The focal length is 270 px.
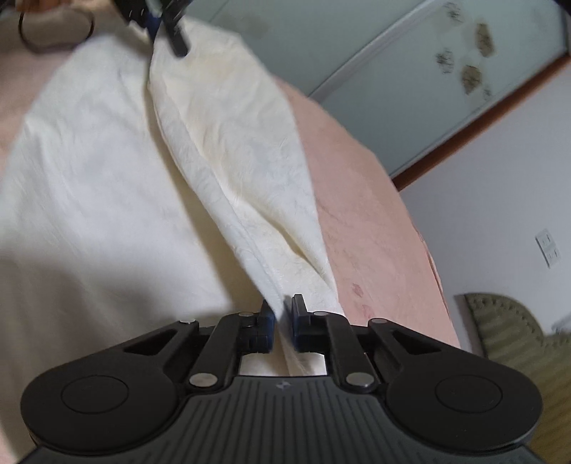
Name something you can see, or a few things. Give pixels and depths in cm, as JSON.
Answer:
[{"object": "cream pants", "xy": [107, 186], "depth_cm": 12.9}, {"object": "pink bed", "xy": [375, 221], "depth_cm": 40.1}]

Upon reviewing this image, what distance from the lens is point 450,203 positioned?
4.194 ft

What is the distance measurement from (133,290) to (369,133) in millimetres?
1256

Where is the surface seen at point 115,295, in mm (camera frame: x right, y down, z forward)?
(-81, 26, 109)

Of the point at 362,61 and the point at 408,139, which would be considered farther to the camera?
the point at 408,139

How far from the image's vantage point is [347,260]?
0.284 metres

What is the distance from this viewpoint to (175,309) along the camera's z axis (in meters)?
0.128

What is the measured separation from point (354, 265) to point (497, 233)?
50.27 inches

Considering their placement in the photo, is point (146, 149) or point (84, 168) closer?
point (84, 168)

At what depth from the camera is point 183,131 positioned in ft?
0.528

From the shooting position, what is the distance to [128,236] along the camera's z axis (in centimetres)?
12.7

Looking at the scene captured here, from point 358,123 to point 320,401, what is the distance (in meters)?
1.210

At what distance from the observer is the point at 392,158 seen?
1.353 m

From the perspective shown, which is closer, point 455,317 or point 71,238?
point 71,238

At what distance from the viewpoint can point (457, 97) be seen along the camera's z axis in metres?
0.999

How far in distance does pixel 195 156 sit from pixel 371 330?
5.61 inches

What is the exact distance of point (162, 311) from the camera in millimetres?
123

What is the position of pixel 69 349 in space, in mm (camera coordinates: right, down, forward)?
(-92, 46, 80)
